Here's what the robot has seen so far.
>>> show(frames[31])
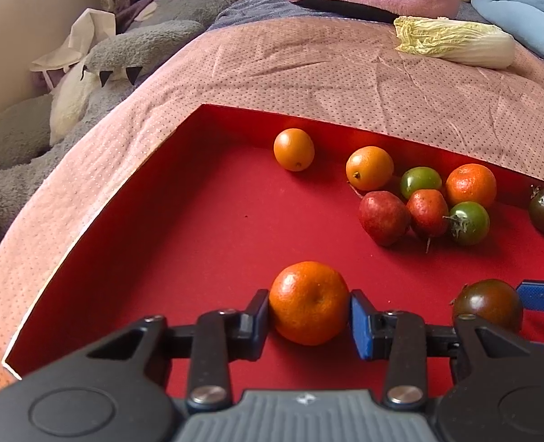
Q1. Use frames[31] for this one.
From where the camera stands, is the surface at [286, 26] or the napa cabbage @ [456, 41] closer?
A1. the napa cabbage @ [456, 41]

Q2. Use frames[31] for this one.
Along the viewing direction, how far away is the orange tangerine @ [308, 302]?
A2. 13.7 centimeters

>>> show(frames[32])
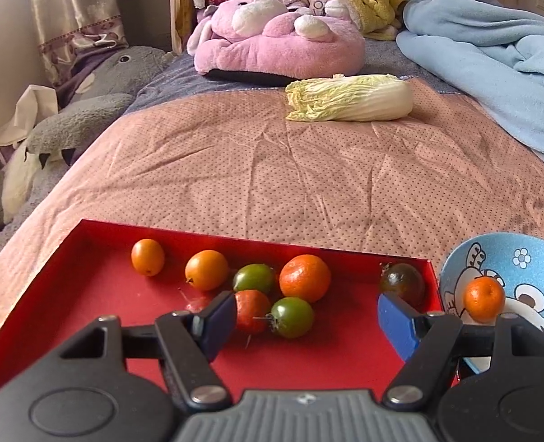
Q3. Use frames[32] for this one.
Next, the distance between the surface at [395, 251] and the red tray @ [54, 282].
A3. 32.6 centimeters

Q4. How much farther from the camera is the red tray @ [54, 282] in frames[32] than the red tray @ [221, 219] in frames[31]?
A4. 3.9 centimeters

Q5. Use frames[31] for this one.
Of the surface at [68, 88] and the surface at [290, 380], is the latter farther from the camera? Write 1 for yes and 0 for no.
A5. 0

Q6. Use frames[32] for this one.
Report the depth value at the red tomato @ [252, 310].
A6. 23.4 centimeters

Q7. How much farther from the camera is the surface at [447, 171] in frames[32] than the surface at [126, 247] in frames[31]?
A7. 20.3 centimeters

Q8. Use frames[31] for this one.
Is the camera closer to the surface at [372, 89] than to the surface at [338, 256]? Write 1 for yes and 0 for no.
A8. 0

